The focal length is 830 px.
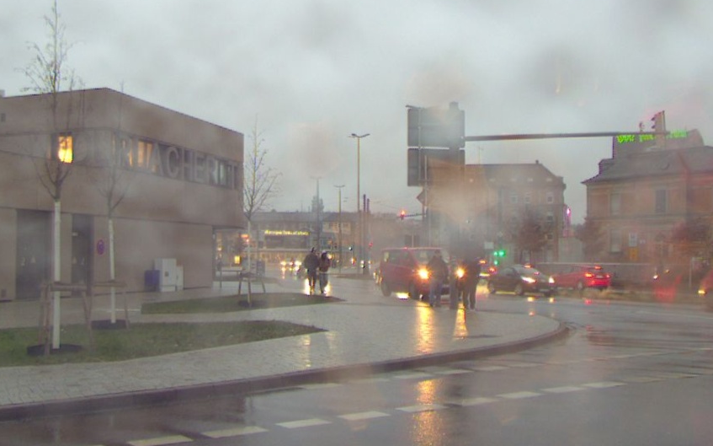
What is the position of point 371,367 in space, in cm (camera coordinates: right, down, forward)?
(18, 183, 1113)

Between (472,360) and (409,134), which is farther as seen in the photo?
(409,134)

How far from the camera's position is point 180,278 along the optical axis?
36110 millimetres

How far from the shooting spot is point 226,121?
40763 millimetres

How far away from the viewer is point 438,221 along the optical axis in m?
26.8

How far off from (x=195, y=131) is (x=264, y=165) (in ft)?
40.7

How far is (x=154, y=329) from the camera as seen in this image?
54.8ft

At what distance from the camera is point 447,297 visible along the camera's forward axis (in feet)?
86.8

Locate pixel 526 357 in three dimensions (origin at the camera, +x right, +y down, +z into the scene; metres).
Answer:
(2.30, 1.79, 11.95)

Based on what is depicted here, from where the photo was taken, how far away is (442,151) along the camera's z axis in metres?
26.8

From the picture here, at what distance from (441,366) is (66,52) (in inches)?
301

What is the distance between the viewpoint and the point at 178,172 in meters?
36.1

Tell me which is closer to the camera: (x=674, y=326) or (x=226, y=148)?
(x=226, y=148)

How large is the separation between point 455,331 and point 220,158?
27858mm

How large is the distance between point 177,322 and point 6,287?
951 centimetres

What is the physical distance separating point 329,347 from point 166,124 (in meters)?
24.8

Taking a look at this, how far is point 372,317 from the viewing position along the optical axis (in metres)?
19.2

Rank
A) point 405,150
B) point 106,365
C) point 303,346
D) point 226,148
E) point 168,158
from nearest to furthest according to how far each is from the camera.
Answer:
point 106,365 → point 303,346 → point 405,150 → point 168,158 → point 226,148

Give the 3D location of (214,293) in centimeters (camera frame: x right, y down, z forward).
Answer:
(-510, 242, 2918)

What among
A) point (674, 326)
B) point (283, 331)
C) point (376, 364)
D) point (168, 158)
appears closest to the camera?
point (376, 364)

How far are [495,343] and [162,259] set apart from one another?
22.2 meters

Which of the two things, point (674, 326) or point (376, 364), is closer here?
point (376, 364)

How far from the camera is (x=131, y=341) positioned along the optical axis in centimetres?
1335
